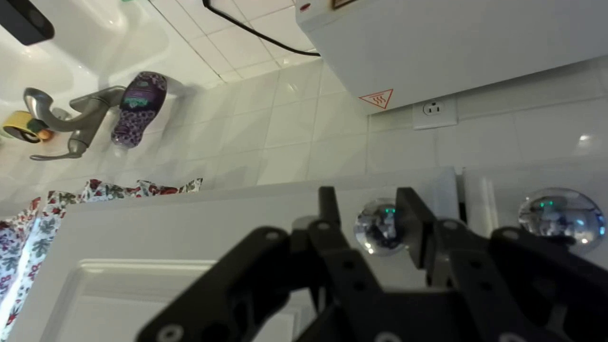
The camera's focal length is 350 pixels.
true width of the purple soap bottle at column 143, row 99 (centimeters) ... 8.9
